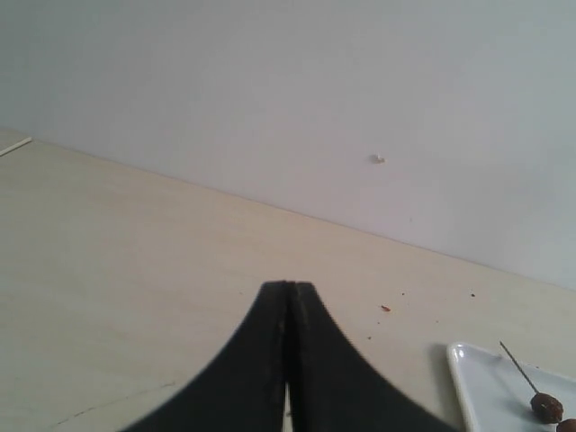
Prompt: Let me know the depth of the spot at pixel (493, 202). (in cm)
Response: About 68.6 centimeters

Prompt: How far is the spot at pixel (237, 134) from me, looking through this camera? (in cm)
Response: About 65.8 centimeters

Prompt: What depth does the camera see the spot at pixel (371, 46) at? (in cm)
Response: About 59.7 centimeters

Prompt: The spot at pixel (429, 416) nearer to the lens than the spot at pixel (270, 49)? Write 1 for yes and 0 for no.
Response: 1

Prompt: How distant is the spot at pixel (237, 134) from the spot at pixel (429, 416)? (in cm)
Response: About 61.5 centimeters

Prompt: Is the spot at pixel (347, 175) nearer than 31 centimeters to the camera or not? Write 1 for yes and 0 for no.
Response: 0

